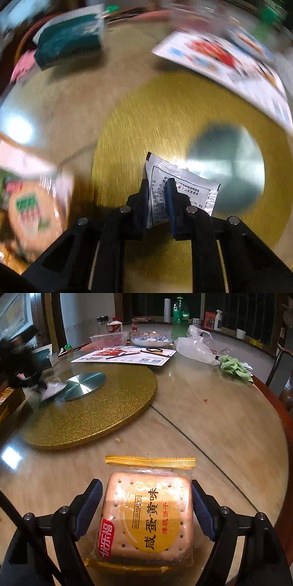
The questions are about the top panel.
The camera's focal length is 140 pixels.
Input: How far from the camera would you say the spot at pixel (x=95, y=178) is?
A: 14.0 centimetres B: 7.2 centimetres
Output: A
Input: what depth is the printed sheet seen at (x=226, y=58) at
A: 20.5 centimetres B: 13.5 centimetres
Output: A
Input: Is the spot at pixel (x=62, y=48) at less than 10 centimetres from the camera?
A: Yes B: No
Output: B
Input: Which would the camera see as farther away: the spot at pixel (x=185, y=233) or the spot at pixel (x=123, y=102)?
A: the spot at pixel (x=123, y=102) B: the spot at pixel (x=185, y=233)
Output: A
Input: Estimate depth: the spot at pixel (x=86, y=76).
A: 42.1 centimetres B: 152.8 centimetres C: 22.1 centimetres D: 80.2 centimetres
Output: C
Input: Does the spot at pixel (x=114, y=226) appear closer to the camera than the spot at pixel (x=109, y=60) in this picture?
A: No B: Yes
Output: B
